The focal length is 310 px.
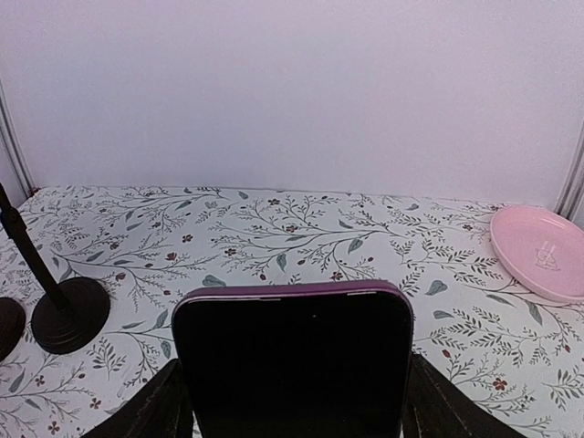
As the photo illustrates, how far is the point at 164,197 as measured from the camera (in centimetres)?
51.2

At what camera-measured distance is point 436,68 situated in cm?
36.6

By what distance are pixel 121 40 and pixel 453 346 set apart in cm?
62.2

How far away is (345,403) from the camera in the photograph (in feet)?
0.267

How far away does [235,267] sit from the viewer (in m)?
0.367

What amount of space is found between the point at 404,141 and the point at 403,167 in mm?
42

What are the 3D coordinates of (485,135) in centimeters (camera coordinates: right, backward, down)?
(29.5, -40.2, -12.5)

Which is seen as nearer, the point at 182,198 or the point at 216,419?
the point at 216,419

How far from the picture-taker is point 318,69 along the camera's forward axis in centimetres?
40.0

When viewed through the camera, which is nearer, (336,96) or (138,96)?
(336,96)

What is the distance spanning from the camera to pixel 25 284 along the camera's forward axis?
33.4cm

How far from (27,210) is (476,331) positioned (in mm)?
822

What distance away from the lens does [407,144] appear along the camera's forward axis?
17.22 inches

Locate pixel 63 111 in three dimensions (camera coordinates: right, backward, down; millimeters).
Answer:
(-464, -486, -214)

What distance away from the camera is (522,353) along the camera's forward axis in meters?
0.234

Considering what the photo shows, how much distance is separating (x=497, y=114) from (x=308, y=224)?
333 millimetres

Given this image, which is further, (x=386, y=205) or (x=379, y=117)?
(x=386, y=205)

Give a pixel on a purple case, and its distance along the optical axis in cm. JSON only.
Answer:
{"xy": [292, 356], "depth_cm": 8.0}
